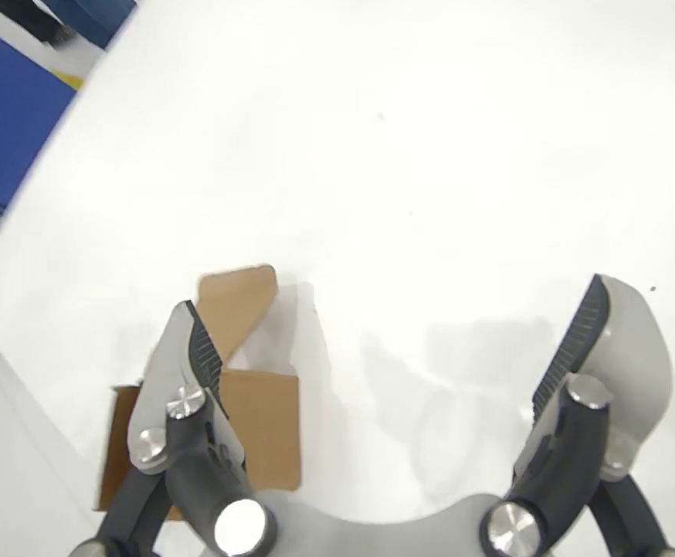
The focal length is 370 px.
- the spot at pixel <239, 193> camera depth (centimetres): 37.9
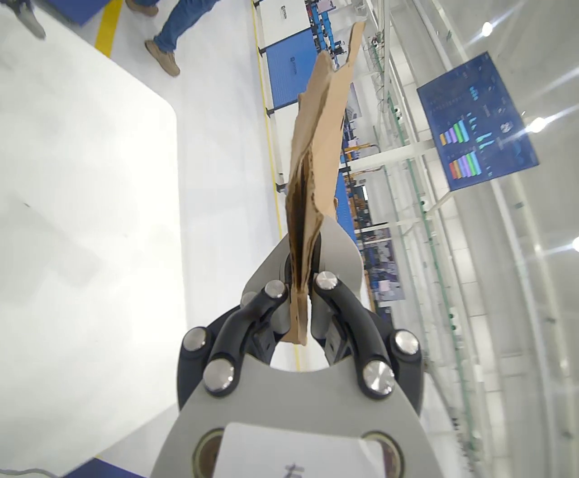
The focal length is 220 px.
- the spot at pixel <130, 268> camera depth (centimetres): 56.3
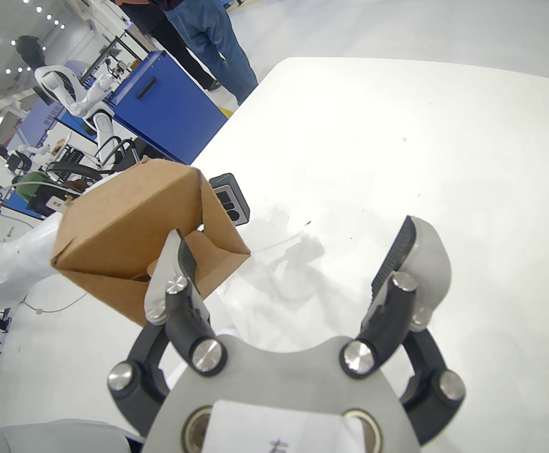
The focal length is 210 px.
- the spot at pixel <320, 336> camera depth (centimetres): 26.9
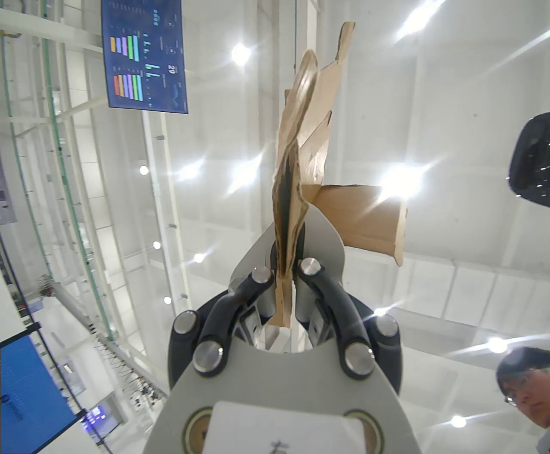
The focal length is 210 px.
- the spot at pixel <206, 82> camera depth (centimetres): 301.8
